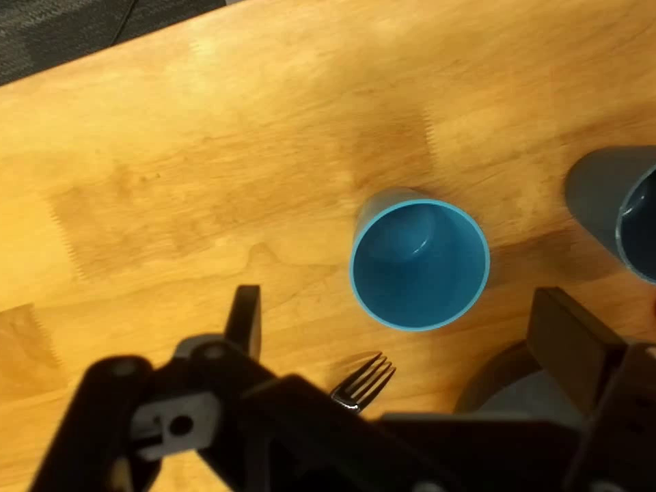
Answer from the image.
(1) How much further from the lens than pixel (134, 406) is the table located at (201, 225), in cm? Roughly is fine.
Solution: 26
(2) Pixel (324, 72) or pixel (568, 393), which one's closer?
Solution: pixel (568, 393)
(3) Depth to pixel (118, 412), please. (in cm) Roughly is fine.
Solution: 9
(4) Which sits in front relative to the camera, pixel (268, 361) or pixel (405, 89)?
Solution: pixel (405, 89)
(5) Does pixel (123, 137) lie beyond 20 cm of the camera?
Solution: Yes
